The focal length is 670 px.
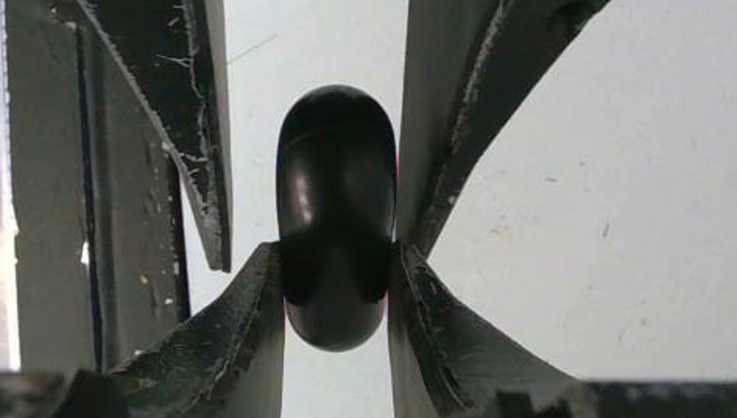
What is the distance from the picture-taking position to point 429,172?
0.141 m

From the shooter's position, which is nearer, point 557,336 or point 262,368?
point 262,368

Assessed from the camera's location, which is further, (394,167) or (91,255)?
(91,255)

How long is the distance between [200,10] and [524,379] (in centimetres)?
7.1

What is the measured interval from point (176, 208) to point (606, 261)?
251mm

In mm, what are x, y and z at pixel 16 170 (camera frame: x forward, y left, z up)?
(437, 236, 26)

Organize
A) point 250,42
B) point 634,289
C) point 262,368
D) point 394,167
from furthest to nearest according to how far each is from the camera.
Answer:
point 250,42 → point 634,289 → point 394,167 → point 262,368

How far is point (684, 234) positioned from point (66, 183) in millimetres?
367

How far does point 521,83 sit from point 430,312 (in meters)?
0.046

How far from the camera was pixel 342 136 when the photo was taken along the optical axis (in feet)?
0.427

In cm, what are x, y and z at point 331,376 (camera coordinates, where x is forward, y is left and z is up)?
(38.6, 2.2, -9.5)

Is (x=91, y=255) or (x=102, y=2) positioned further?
(x=91, y=255)

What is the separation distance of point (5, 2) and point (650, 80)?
0.413 m

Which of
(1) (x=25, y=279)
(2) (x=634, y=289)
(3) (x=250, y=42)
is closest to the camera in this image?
(2) (x=634, y=289)

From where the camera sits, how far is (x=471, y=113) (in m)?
0.124

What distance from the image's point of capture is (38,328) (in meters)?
0.429

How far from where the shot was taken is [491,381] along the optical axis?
0.251ft

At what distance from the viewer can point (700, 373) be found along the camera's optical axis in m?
0.341

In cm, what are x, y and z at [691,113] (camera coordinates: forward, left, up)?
(34.4, -16.4, 4.9)

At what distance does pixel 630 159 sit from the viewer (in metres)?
0.351

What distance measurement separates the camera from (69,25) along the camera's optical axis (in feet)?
1.405

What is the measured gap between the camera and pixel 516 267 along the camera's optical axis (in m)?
0.363

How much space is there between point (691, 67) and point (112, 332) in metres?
0.365
